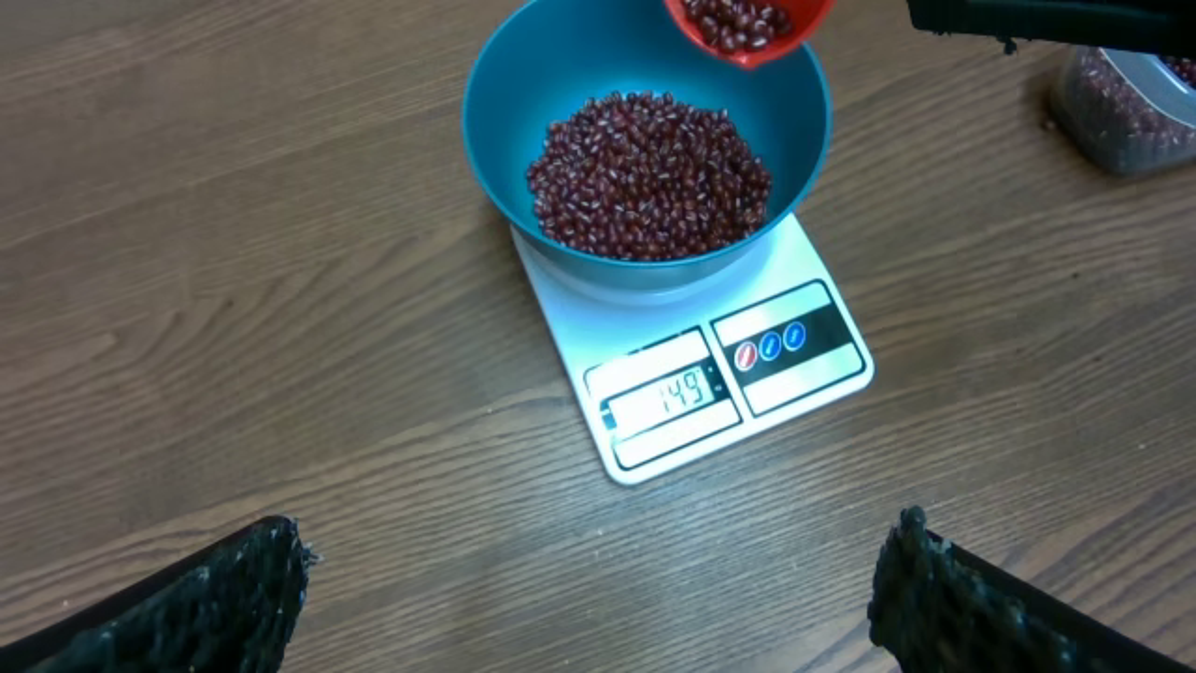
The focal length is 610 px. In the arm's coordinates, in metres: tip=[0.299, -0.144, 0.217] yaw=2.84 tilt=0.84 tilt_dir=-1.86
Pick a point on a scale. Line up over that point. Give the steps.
Scale: pixel (828, 367)
Spot straight below the gripper: (606, 573)
Gap right in the image ≈ 0.117 m
Gap up in the image ≈ 0.102 m
Image right, in the arm's axes = (cos(yaw), sin(yaw)) = (cos(2.84), sin(2.84)) = (-0.955, 0.297)
Image up, in the arm's axes = (-sin(yaw), cos(yaw)) = (-0.297, -0.955)
Move = gap right × image right + gap up × image up = 0.117 × (-0.955, 0.297) + 0.102 × (-0.297, -0.955) = (-0.142, -0.063) m
Target = tip + move = (0.299, -0.144) + (-0.142, -0.063) = (0.157, -0.207) m
Length of the move = √((-0.142)² + (-0.063)²) = 0.155 m
Already lined up (within 0.02 m)? 0.155 ≥ 0.02, so no
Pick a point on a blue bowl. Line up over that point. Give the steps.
Blue bowl: pixel (490, 129)
Spot straight below the gripper: (606, 573)
Gap right in the image ≈ -0.056 m
Gap up in the image ≈ 0.203 m
Image right, in the arm's axes = (cos(yaw), sin(yaw)) = (cos(2.84), sin(2.84)) = (-0.955, 0.297)
Image up, in the arm's axes = (-sin(yaw), cos(yaw)) = (-0.297, -0.955)
Move = gap right × image right + gap up × image up = -0.056 × (-0.955, 0.297) + 0.203 × (-0.297, -0.955) = (-0.007, -0.210) m
Target = tip + move = (0.299, -0.144) + (-0.007, -0.210) = (0.292, -0.354) m
Length of the move = √((-0.007)² + (-0.210)²) = 0.210 m
Already lined up (within 0.02 m)? 0.210 ≥ 0.02, so no
